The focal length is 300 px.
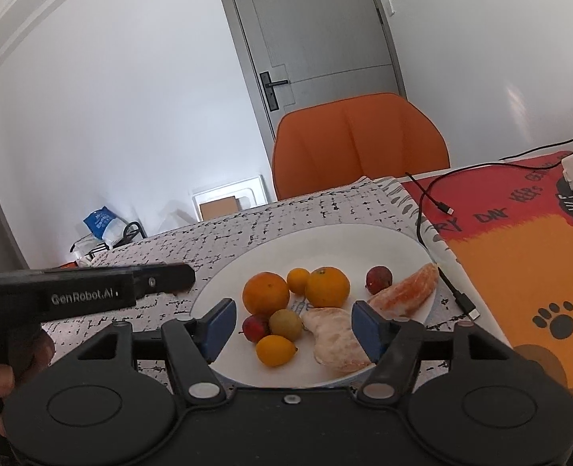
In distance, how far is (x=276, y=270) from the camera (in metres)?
0.309

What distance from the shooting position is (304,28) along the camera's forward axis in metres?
1.398

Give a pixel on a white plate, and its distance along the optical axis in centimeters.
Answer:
(324, 246), 31.2 centimeters

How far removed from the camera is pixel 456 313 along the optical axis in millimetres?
200

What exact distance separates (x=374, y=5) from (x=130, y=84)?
1576 millimetres

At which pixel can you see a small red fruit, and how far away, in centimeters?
(380, 280), 23.7 centimeters

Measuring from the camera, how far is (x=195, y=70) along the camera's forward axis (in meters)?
1.518

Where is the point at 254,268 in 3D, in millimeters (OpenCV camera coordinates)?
(-34, 37, 308)

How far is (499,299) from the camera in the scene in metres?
0.202

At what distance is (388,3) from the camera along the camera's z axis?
1200 millimetres

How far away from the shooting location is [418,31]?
3.414 feet

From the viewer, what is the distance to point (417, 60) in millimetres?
1186

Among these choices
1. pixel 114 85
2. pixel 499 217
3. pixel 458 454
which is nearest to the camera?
pixel 458 454

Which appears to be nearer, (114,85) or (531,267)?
(531,267)

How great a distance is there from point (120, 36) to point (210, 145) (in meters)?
1.025

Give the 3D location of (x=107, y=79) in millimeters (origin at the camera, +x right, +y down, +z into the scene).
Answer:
(-1195, -1018, 1521)

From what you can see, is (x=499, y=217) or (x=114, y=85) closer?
(x=499, y=217)

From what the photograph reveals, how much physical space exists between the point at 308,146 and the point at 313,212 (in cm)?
35.4

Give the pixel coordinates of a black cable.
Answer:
(420, 218)

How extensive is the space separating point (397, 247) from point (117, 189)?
207.9 centimetres
